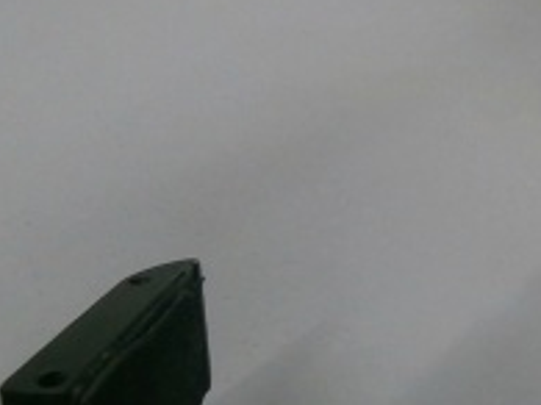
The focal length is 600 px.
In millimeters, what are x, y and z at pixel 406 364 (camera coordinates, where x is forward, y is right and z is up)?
(118, 28, -33)

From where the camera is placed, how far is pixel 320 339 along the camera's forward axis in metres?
0.12

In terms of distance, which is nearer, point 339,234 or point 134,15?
point 339,234

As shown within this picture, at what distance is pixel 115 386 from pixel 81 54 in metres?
0.14

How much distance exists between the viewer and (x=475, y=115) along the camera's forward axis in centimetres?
15.5

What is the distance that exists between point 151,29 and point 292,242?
0.09 meters

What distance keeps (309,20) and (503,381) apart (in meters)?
0.12

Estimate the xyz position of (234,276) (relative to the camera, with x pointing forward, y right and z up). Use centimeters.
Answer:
(13.7, -0.7, -1.6)

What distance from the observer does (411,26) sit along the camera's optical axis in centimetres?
17.7

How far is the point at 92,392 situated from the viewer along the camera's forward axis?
6.5 centimetres

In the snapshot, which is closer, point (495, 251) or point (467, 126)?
point (495, 251)

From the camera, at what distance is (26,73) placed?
0.18 m

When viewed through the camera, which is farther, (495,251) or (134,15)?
(134,15)

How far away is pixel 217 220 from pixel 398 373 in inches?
2.19

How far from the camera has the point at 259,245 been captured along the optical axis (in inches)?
5.52

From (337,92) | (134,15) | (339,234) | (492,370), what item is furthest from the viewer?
(134,15)

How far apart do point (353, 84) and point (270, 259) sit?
58 mm

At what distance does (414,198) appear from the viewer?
0.466 feet

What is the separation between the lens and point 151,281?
3.42 inches

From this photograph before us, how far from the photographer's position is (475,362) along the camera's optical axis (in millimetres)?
116

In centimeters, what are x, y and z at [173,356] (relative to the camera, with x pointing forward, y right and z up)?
(8.2, -1.3, -2.1)

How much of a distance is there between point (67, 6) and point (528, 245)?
152mm

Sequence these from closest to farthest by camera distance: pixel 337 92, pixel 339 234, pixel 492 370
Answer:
pixel 492 370 < pixel 339 234 < pixel 337 92
